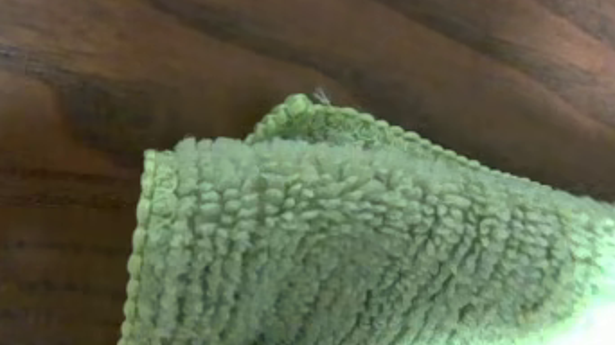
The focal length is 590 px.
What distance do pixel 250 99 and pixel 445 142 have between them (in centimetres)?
3.7

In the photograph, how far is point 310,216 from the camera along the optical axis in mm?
84

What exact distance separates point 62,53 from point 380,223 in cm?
5.1

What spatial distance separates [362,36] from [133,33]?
0.115 ft

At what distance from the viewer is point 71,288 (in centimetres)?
8.1

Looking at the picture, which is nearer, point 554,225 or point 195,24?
point 195,24

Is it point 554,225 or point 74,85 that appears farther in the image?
point 554,225

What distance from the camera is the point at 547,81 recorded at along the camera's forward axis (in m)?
0.11

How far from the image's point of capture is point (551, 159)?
11.6cm

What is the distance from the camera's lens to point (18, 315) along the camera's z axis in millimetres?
78

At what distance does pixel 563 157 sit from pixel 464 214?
0.116ft

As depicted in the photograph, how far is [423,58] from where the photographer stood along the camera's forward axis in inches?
3.87

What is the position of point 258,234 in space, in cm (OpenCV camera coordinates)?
(-0.7, 0.9, 8.1)

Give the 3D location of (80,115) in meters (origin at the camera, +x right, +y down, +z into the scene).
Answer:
(-0.031, -0.008, 0.076)

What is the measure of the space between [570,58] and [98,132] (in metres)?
0.09

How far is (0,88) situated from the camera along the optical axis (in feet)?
0.23

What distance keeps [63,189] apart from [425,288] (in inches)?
2.26

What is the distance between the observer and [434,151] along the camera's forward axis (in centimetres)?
10.3

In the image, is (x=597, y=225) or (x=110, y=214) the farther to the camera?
(x=597, y=225)

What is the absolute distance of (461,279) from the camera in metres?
0.10

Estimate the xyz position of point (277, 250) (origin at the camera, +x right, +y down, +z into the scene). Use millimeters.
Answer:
(-4, 11, 83)
